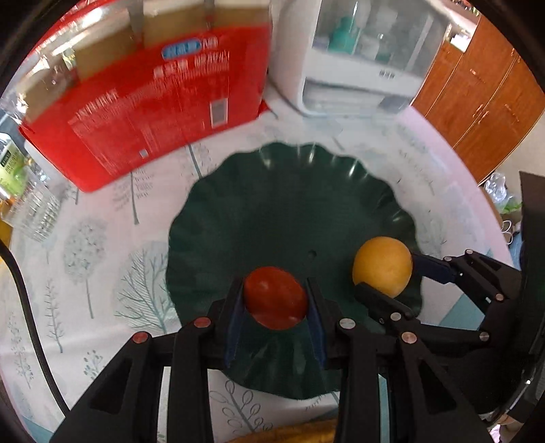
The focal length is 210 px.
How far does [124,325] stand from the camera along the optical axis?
0.483 ft

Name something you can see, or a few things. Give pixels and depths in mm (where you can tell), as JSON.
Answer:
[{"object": "water bottle", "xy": [31, 204]}, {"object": "red tomato", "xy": [274, 297], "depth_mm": 97}, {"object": "dark green scalloped plate", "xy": [290, 211], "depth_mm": 201}, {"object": "banana", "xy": [300, 434]}, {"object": "white cabinet-like container", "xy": [361, 58]}]

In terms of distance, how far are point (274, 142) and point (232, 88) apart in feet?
0.262

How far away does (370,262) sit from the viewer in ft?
0.491

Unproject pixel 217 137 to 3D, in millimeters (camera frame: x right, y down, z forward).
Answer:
(-70, -121, 248)

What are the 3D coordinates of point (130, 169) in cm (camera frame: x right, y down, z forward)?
(-17.5, -7.6, 21.1)

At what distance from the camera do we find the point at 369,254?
0.503 ft

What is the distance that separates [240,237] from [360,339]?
0.461ft

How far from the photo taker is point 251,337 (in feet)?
0.489

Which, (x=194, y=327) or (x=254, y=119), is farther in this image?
(x=254, y=119)

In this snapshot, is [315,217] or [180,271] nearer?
[180,271]

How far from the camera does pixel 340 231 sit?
0.650 ft

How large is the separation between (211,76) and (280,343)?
253mm

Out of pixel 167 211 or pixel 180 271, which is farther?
pixel 167 211

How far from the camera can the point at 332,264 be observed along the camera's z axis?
185 millimetres

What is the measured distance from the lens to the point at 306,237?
0.192 metres

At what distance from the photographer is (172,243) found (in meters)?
0.161

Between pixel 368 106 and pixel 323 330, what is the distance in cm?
36.8
